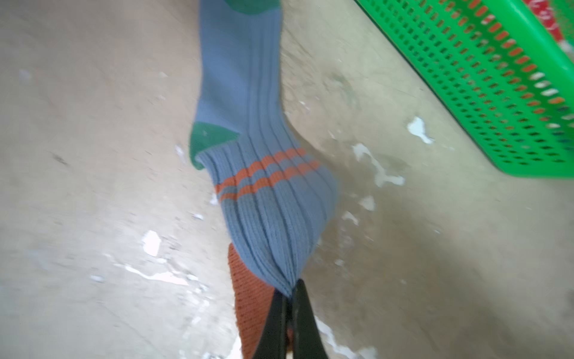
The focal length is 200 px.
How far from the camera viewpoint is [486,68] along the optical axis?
0.163 m

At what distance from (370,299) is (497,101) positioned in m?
0.194

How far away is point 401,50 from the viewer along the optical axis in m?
0.216

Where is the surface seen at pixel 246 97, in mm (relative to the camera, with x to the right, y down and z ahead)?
(-36, -69, 183)

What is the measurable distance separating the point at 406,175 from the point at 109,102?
27.9 cm

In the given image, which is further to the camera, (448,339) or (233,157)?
(448,339)

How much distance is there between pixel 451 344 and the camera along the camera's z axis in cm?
18.7

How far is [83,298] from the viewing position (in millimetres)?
148

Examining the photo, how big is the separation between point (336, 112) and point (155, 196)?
17.9cm

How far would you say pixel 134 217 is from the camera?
161 millimetres

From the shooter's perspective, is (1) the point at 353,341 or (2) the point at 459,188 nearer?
(1) the point at 353,341

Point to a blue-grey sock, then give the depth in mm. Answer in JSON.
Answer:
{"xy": [248, 93], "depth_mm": 184}

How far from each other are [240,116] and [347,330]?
0.197 meters

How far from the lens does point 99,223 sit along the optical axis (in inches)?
6.15

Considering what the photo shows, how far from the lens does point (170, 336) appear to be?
153mm

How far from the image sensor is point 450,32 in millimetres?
166

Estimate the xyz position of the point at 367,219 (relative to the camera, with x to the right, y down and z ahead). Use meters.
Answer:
(0.078, 0.036, 0.191)
